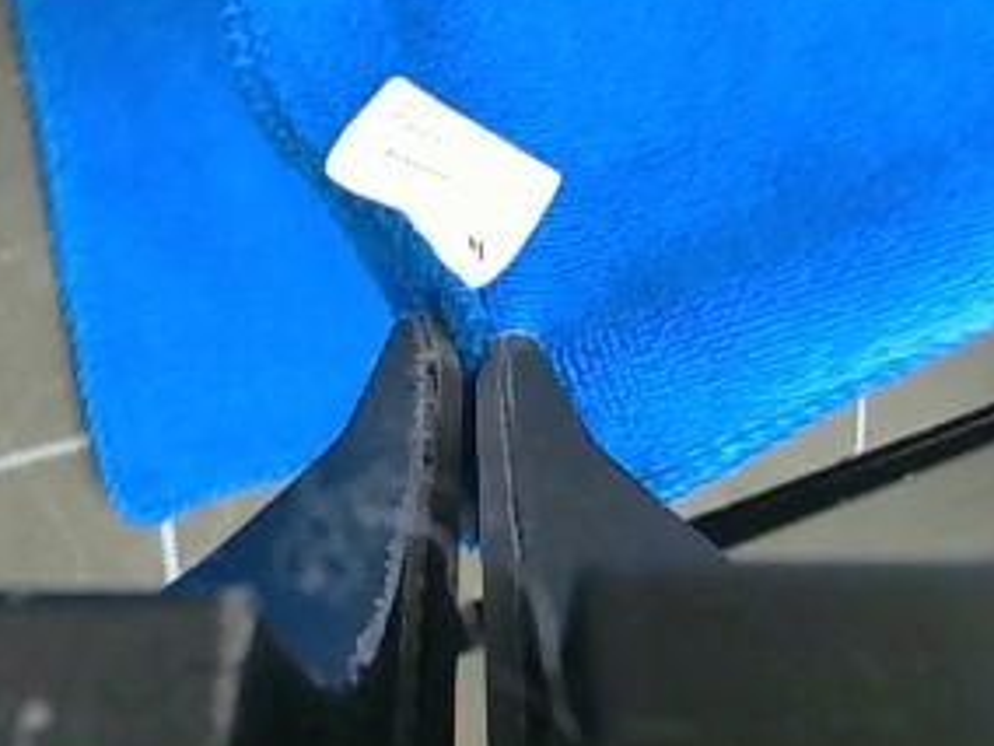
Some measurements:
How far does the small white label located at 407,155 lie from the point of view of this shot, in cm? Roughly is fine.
16 cm from the camera.

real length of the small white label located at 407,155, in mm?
24 mm or so.

